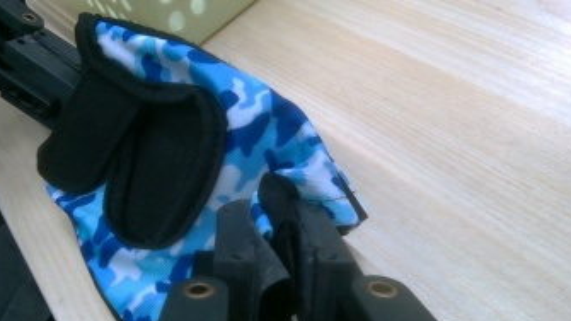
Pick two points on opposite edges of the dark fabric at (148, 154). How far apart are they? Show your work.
Real span ≈ 5.9 cm
Edges: (68, 102), (208, 193)
Span in the image = √((208 − 68)² + (193 − 102)²) = 167 px
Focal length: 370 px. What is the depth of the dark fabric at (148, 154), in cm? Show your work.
Depth = focal length × real span / span in the image = 370 × 5.9 / 167 = 13.1 cm
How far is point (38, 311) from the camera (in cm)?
25.2
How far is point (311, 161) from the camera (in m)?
0.093
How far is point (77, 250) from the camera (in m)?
0.164
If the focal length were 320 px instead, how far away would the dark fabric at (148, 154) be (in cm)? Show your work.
Depth = focal length × real span / span in the image = 320 × 5.9 / 167 = 11.3 cm
